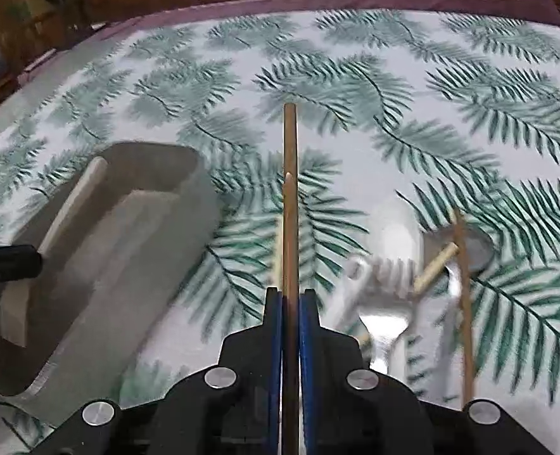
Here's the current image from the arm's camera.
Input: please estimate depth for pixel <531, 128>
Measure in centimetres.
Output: That's 29.3 centimetres.
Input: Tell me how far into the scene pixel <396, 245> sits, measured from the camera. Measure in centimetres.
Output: Its depth is about 22.8 centimetres.
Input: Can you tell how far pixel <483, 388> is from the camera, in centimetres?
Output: 16.7 centimetres, roughly.
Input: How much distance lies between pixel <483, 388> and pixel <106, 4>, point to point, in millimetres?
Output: Around 2116 millimetres, point to point.
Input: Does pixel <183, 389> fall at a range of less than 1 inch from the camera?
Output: no
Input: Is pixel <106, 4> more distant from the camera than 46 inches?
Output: yes
